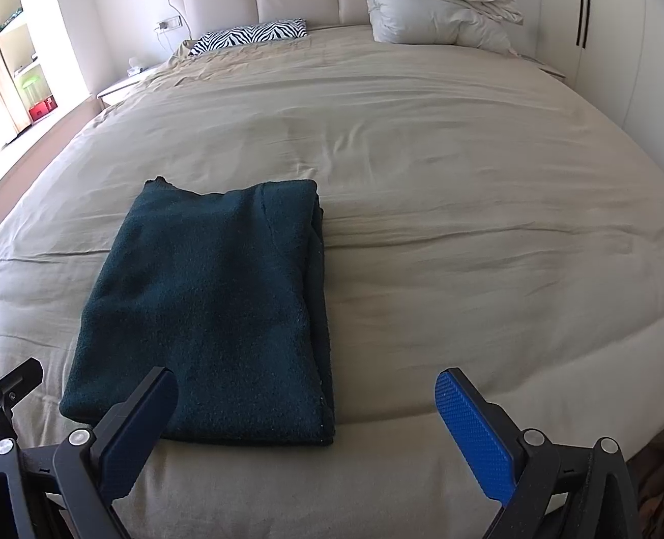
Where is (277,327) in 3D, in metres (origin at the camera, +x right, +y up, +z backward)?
(-0.039, -0.041, -0.221)

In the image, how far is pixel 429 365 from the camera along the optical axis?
0.736ft

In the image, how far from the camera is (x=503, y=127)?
48.8 centimetres

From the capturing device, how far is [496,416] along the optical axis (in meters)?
0.077

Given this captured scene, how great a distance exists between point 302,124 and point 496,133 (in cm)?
34.2

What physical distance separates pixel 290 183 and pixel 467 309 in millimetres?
214

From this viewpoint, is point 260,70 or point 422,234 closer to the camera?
point 422,234

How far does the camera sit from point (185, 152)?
18.16 inches

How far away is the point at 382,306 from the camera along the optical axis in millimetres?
260

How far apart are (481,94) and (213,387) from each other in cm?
77.4

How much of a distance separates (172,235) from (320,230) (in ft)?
0.477

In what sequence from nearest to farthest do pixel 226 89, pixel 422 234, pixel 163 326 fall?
pixel 163 326, pixel 422 234, pixel 226 89

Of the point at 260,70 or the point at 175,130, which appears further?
the point at 260,70

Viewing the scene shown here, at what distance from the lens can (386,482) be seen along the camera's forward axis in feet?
0.572

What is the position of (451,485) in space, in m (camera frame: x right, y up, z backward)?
(0.087, -0.149, -0.169)

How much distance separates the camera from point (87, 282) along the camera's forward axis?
0.294 meters

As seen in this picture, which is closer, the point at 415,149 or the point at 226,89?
the point at 415,149

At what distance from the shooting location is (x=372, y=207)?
0.339 metres

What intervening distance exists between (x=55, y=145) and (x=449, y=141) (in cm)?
181.0

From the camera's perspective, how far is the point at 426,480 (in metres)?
0.173

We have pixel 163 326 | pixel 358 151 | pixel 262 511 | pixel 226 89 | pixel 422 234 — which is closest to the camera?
pixel 262 511

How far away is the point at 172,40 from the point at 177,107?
144.6cm

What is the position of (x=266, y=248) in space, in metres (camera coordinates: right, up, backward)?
(-0.055, 0.018, -0.264)
